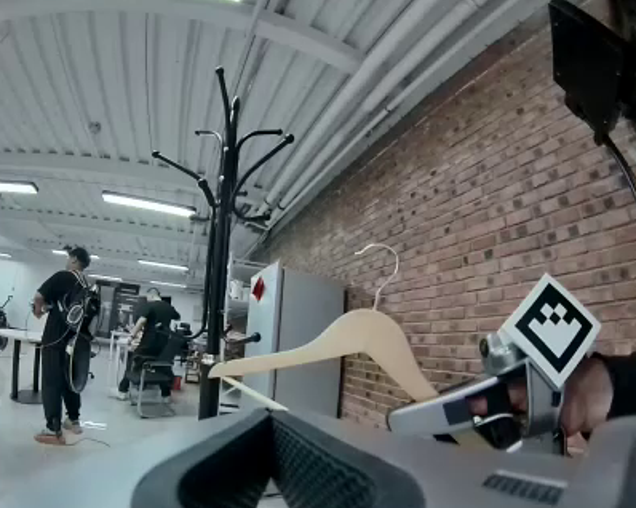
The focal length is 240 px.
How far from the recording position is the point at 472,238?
1095mm

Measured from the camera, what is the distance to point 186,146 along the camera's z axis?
2270 millimetres

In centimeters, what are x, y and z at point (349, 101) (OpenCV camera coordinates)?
(23.2, -101.4, 154.1)

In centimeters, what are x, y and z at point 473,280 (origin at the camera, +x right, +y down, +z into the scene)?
(71.2, 9.7, 104.1)

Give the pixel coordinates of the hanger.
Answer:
[334,352]

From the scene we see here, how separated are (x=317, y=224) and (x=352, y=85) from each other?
131.5 centimetres

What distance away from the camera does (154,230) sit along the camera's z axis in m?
3.89

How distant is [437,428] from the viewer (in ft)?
0.51

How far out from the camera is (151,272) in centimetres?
445.0

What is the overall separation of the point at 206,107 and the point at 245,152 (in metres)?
0.67

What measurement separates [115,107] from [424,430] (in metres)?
2.80

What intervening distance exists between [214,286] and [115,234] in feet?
16.11

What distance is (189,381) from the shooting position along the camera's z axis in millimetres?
3759

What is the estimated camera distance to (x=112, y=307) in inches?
163.63

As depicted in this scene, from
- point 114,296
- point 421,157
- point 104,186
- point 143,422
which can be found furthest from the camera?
point 114,296

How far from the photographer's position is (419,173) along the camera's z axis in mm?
1458

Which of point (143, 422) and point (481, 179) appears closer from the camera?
point (481, 179)

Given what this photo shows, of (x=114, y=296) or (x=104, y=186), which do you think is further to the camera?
(x=114, y=296)
